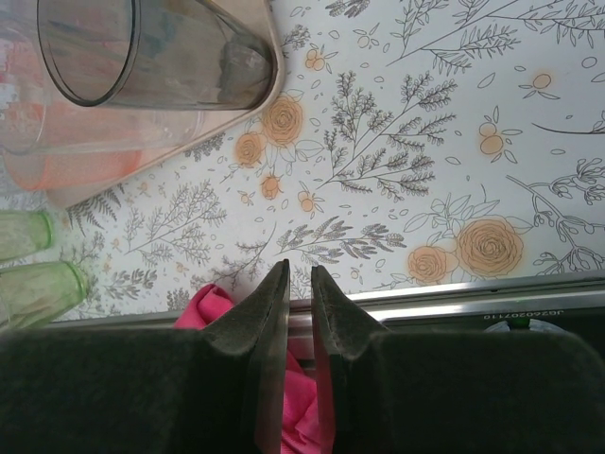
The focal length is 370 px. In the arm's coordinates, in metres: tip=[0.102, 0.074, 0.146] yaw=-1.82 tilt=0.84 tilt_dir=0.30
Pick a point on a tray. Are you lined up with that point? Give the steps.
Tray: pixel (252, 13)
Going straight down, the gripper lands at: (401, 222)
Offset right in the image ≈ -0.124 m
Offset up in the image ≈ 0.158 m
Image right, in the arm's axes = (cos(yaw), sin(yaw)) = (cos(-1.82), sin(-1.82)) = (-0.247, -0.969)
Image up, in the arm's axes = (-sin(yaw), cos(yaw)) = (0.969, -0.247)
Move = offset right × image right + offset up × image up = -0.124 × (-0.247, -0.969) + 0.158 × (0.969, -0.247) = (0.184, 0.081) m
Target = tip + move = (0.102, 0.074) + (0.184, 0.081) = (0.286, 0.155) m
Length of the move = √(0.184² + 0.081²) = 0.201 m
Lined up (within 0.02 m)? 0.201 ≥ 0.02, so no
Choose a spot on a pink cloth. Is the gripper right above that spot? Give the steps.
Pink cloth: pixel (211, 303)
Going straight down, the gripper lands at: (401, 222)
Offset right in the image ≈ -0.149 m
Offset up in the image ≈ -0.078 m
Image right, in the arm's axes = (cos(yaw), sin(yaw)) = (cos(-1.82), sin(-1.82)) = (-0.247, -0.969)
Image up, in the arm's axes = (-sin(yaw), cos(yaw)) = (0.969, -0.247)
Move = offset right × image right + offset up × image up = -0.149 × (-0.247, -0.969) + (-0.078) × (0.969, -0.247) = (-0.039, 0.164) m
Target = tip + move = (0.102, 0.074) + (-0.039, 0.164) = (0.063, 0.238) m
Length of the move = √((-0.039)² + 0.164²) = 0.169 m
Lined up (within 0.02 m)? 0.169 ≥ 0.02, so no
